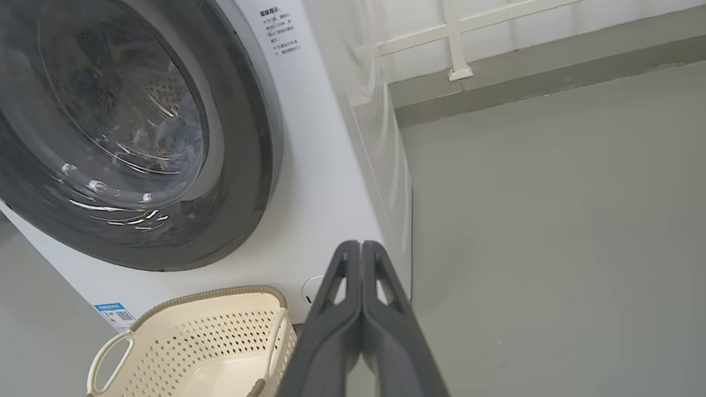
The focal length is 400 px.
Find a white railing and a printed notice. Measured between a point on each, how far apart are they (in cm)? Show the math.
White railing: at (436, 33), depth ~ 113.7 cm
Printed notice: at (278, 23), depth ~ 39.8 cm
Offset in the image plane ~ 42.7 cm
Depth offset = 113.7 - 39.8 = 73.9 cm
Distance = sqrt(offset in the image plane**2 + depth offset**2) = sqrt(42.7**2 + 73.9**2) = 85.3 cm
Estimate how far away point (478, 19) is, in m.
1.132
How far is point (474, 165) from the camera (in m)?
0.949
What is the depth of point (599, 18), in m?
1.168
